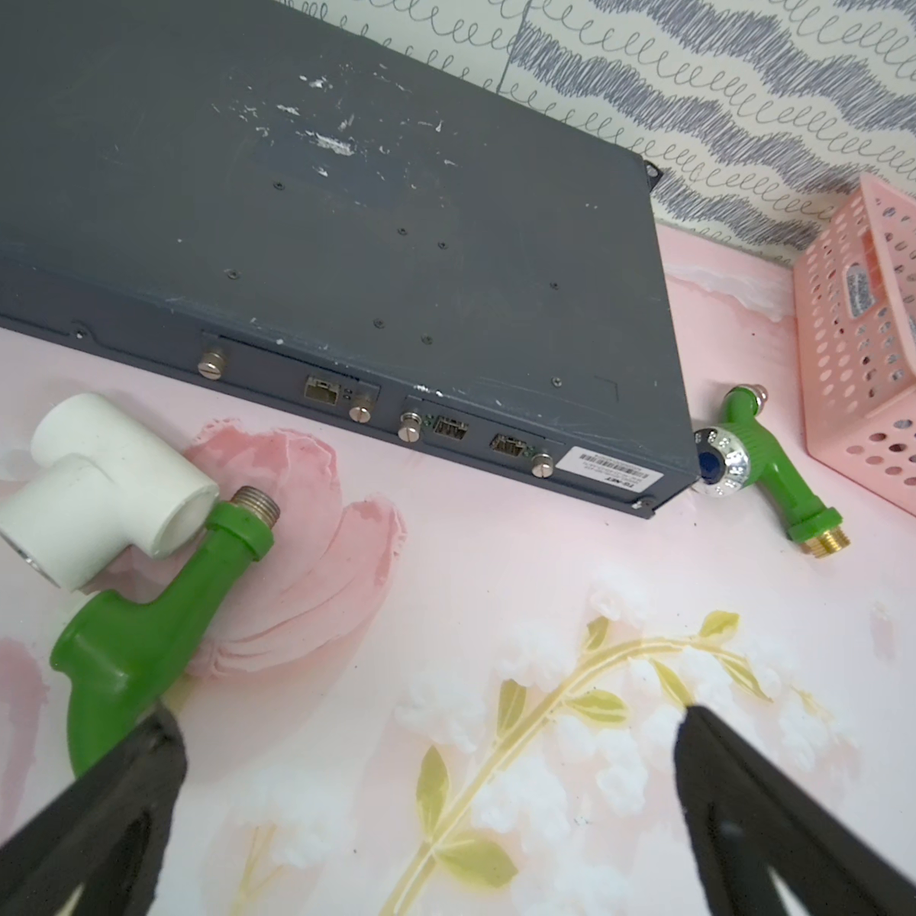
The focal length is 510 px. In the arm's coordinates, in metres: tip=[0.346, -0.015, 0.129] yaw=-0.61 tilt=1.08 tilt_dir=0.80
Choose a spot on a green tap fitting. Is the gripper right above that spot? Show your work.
Green tap fitting: at (126, 646)
Where the gripper would land: (343, 774)
Error right in the image ≈ -0.078 m
Error up in the image ≈ 0.033 m
Image right, in the arm's axes = (cos(yaw), sin(yaw)) = (cos(-0.61), sin(-0.61)) = (0.820, -0.573)
Image up, in the arm's axes = (-sin(yaw), cos(yaw)) = (0.573, 0.820)
Move = error right × image right + error up × image up = -0.078 × (0.820, -0.573) + 0.033 × (0.573, 0.820) = (-0.045, 0.072) m
Target = tip + move = (0.346, -0.015) + (-0.045, 0.072) = (0.301, 0.057) m
Length of the move = √((-0.045)² + 0.072²) = 0.085 m
Lined up (within 0.02 m)? 0.085 ≥ 0.02, so no
